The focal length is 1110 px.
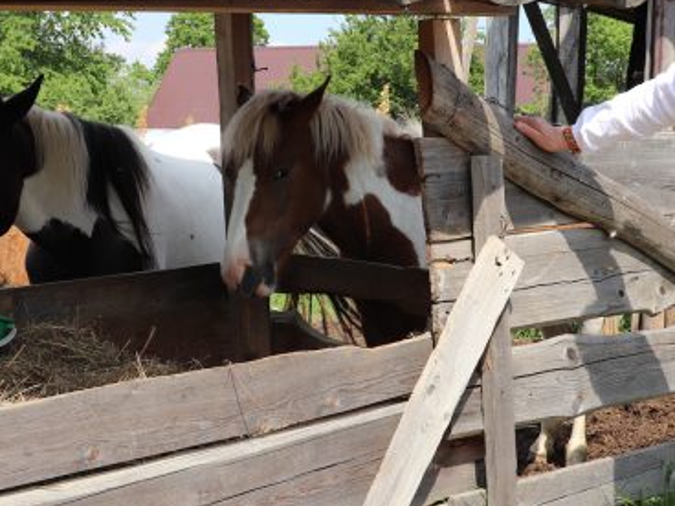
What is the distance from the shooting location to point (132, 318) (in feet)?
16.0

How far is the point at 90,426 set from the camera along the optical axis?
3015 mm

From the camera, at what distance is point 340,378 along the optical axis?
3571 millimetres

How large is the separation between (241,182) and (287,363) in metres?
1.36

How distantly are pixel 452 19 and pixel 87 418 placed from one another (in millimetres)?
2096

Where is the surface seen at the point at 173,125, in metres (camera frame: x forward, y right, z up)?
(44.69, -6.65, 5.16)

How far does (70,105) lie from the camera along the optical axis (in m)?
29.7

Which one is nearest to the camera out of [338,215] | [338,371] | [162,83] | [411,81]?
[338,371]

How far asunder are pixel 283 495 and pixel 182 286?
1815 millimetres

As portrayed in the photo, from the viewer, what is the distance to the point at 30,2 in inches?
135

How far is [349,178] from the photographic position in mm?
4942

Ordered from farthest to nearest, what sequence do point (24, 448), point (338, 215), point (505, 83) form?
point (505, 83) > point (338, 215) > point (24, 448)

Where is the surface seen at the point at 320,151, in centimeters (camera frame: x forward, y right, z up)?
(483, -8, 44)

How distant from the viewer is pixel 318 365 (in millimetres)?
3511

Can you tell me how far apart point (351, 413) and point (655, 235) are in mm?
1339

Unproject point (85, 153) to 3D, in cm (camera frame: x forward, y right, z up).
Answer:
(550, -126, 50)

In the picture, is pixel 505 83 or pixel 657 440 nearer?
pixel 657 440

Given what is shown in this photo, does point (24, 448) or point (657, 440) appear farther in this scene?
point (657, 440)

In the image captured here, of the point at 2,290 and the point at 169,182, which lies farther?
the point at 169,182

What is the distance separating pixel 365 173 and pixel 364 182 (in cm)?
4

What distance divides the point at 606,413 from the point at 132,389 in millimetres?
3718

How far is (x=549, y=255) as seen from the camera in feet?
12.8

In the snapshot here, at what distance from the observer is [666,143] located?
4.22 metres
